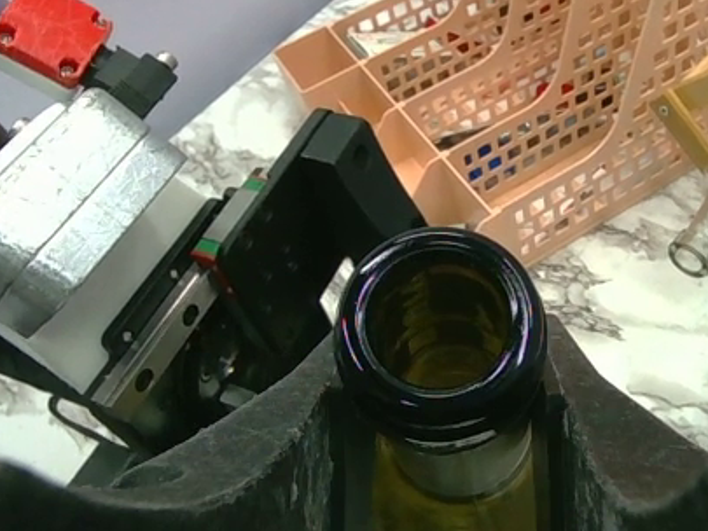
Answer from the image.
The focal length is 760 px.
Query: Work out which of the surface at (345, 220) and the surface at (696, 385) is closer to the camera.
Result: The surface at (345, 220).
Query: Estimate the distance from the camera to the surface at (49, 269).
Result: 161 millimeters.
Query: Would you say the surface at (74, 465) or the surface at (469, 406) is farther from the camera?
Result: The surface at (74, 465).
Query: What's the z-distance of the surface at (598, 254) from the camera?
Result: 626 millimeters.
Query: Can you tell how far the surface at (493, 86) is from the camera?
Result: 710 millimeters.
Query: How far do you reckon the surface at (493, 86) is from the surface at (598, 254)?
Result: 197 millimeters.
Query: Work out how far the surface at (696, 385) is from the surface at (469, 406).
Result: 500 millimeters.
